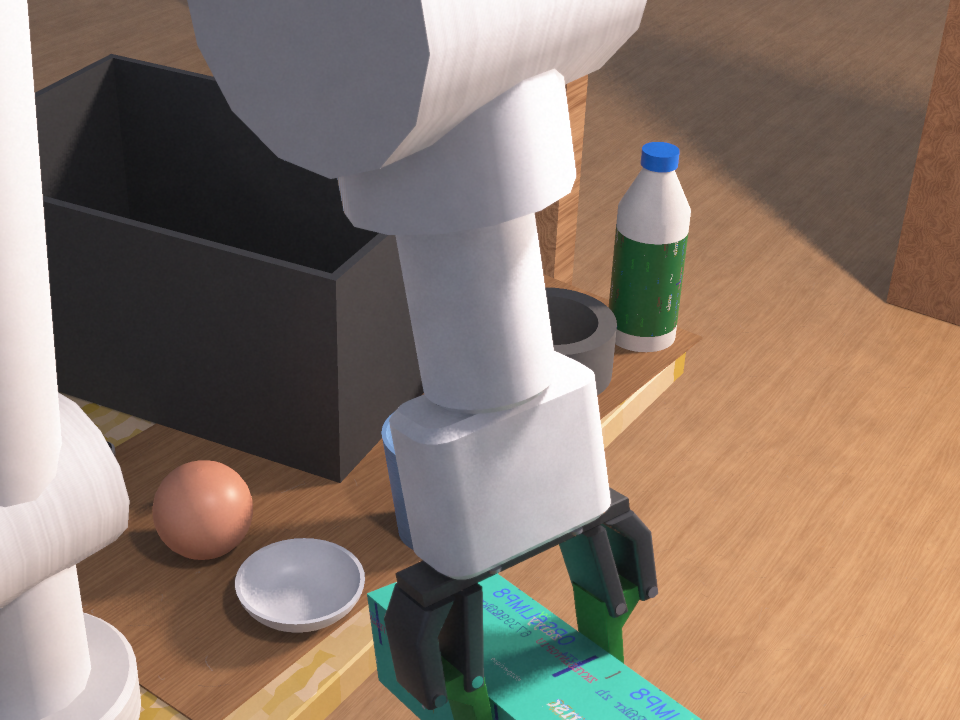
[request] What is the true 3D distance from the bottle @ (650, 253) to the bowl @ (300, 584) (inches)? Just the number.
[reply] 16.1
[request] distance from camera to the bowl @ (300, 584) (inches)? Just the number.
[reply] 38.3
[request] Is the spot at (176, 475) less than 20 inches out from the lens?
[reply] no
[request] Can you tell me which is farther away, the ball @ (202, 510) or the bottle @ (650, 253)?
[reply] bottle
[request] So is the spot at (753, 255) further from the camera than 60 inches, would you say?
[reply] yes
